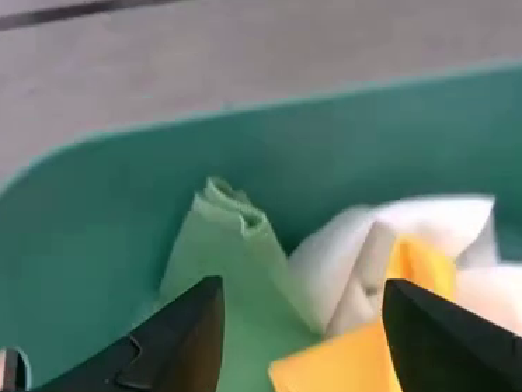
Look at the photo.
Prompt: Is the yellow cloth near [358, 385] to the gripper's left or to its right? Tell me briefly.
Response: The yellow cloth near [358, 385] lies to the gripper's right.

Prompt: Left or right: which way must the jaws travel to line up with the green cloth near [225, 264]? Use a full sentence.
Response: The green cloth near [225, 264] is positioned to the gripper's left.

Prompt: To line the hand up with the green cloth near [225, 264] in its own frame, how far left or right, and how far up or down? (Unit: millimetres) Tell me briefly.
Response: Move the gripper 29mm left and 28mm down.

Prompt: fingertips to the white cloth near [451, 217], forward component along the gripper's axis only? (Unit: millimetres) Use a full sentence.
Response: For the fingertips to be even with the white cloth near [451, 217], the arm must advance 71mm.

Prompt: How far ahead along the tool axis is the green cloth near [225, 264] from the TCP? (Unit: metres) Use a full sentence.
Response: In the pointing direction, the distance still to close between the jaws and the green cloth near [225, 264] is 0.079m.

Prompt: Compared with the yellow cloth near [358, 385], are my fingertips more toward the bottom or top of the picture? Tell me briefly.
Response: The fingertips are closer to the top edge than the yellow cloth near [358, 385].

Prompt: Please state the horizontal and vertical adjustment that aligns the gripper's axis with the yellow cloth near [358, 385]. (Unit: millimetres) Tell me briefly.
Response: You'd move 21mm right and 52mm down.

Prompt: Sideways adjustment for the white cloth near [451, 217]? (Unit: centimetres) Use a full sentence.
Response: Relative to the jaws, the side-to-side position of the white cloth near [451, 217] is 6.1cm right.

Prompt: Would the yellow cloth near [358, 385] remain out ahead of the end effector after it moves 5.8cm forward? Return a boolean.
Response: false

